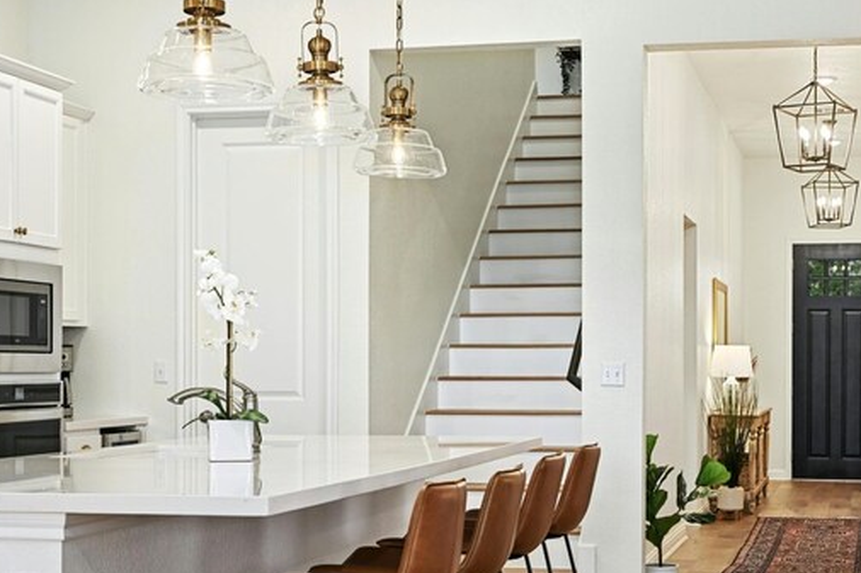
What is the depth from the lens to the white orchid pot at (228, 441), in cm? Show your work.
Opposite edges: (208, 441), (255, 441)
Actual span across the line of sight ≈ 12.1 cm
Span in the image = 255 - 208 = 47 px
Focal length ≈ 1430 px
Distance = focal length * actual span / span in the image = 1430 * 12.1 / 47 = 368.1 cm
